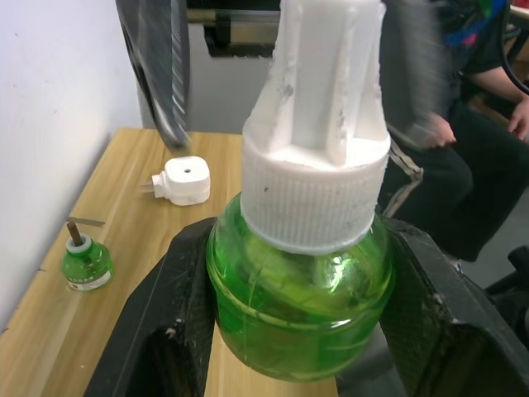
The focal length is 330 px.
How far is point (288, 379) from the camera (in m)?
0.075
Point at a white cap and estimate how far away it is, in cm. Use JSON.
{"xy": [316, 166], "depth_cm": 5.3}
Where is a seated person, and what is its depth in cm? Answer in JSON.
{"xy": [483, 125], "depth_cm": 90.2}
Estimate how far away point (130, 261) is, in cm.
34.5
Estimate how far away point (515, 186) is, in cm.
90.9
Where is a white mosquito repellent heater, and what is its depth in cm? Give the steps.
Location: (185, 180)
Edge pixels: (152, 181), (210, 181)
Size in the image = 210 − 152 = 58 px
Actual size ≈ 6.7 cm
Distance from the camera = focal length × actual size / size in the image = 330 × 6.7 / 58 = 38.1 cm
